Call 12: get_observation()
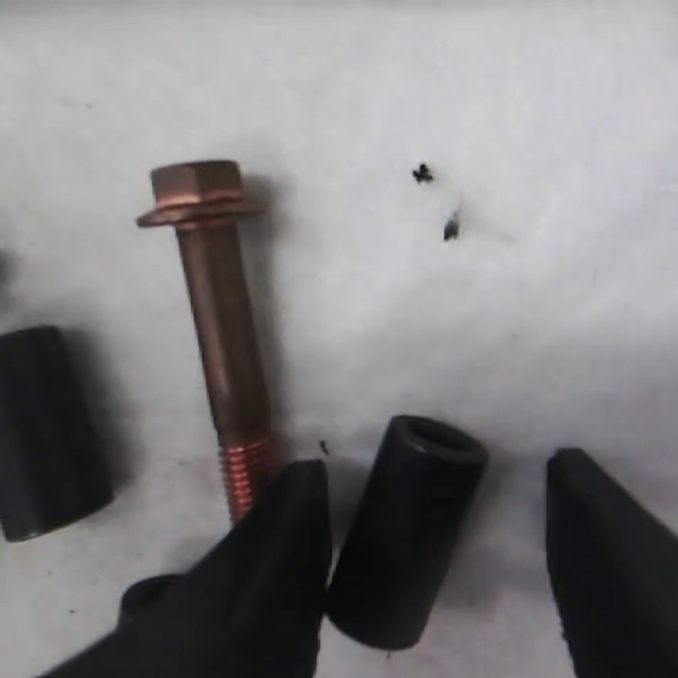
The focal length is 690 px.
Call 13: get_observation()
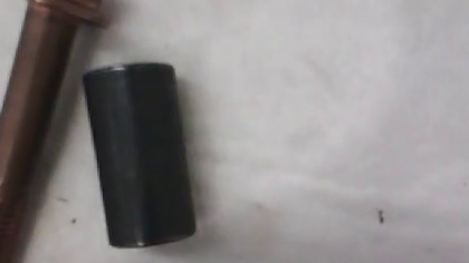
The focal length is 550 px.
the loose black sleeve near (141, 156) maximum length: 0.03 m
